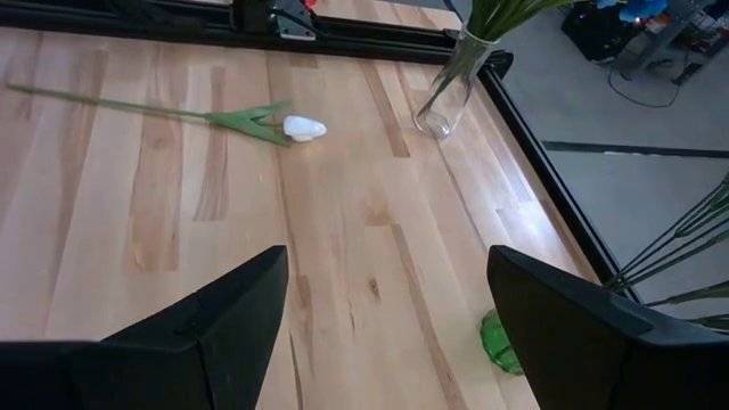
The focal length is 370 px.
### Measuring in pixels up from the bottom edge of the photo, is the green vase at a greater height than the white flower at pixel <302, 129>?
no

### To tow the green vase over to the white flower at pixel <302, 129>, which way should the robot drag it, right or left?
left

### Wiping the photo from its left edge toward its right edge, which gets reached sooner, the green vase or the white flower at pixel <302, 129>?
the white flower

